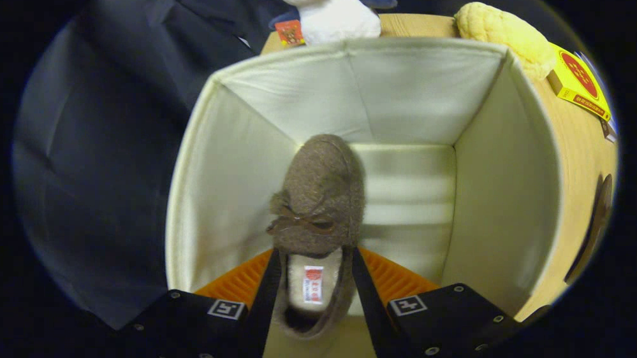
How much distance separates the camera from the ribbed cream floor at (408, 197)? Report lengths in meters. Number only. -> 0.202
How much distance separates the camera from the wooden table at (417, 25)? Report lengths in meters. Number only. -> 0.255
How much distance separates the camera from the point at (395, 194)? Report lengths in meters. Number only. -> 0.208
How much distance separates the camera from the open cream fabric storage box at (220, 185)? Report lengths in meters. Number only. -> 0.133
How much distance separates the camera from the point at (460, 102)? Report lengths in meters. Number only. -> 0.113
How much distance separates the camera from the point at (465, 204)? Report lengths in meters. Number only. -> 0.153
